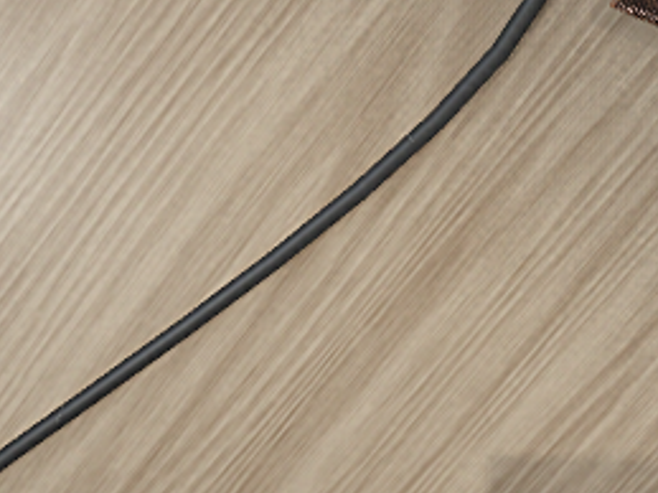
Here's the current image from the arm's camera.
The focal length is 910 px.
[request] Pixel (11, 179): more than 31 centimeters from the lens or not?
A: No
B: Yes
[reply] A
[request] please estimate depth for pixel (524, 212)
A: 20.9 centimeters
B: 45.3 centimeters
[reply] A
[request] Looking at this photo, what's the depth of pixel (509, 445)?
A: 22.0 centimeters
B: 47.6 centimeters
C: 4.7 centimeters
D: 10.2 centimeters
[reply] A
